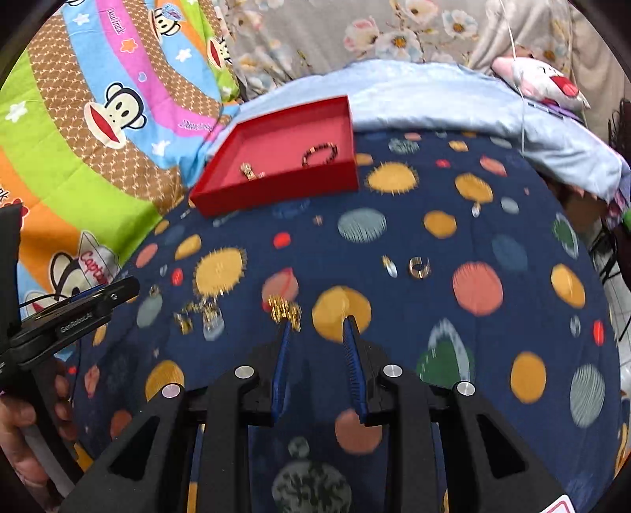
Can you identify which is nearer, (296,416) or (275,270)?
(296,416)

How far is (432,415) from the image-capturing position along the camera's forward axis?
0.207 feet

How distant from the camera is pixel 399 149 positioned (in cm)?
34.7

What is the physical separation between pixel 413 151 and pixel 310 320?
1.008 feet

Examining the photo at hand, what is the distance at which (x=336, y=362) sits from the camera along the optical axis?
16.1cm

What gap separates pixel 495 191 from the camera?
23.4cm

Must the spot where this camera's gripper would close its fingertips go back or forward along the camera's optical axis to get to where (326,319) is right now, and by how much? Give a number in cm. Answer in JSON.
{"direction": "forward", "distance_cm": 5.7}

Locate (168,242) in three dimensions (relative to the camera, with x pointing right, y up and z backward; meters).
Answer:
(-0.238, 0.036, -0.339)

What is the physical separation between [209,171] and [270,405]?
391 millimetres

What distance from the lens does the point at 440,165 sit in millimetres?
293

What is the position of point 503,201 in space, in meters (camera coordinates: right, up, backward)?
(0.220, 0.075, -0.220)

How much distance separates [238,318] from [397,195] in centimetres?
21.7

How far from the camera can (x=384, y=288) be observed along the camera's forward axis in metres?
0.19

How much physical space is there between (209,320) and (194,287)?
0.06 meters

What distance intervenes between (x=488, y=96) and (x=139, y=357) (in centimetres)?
97.3

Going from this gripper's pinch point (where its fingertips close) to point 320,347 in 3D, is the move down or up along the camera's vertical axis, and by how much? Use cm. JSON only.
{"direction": "down", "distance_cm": 2.3}

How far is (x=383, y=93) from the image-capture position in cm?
54.0

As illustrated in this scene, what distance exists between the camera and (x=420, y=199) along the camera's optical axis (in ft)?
0.82

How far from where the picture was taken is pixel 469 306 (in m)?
0.16

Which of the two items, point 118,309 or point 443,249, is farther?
point 118,309

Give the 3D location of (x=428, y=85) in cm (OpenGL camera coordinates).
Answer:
(37.4, 60.5, -59.2)

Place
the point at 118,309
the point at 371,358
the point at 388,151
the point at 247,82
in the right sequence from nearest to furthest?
1. the point at 371,358
2. the point at 118,309
3. the point at 388,151
4. the point at 247,82

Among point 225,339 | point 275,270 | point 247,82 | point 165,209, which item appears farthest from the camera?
point 247,82

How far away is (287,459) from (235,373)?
0.10 meters

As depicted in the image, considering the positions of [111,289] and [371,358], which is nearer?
[371,358]

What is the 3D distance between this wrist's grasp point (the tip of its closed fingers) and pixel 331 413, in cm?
6.1

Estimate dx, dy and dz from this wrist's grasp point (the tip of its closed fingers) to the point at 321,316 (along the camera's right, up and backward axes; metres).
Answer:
(0.002, -0.004, -0.060)
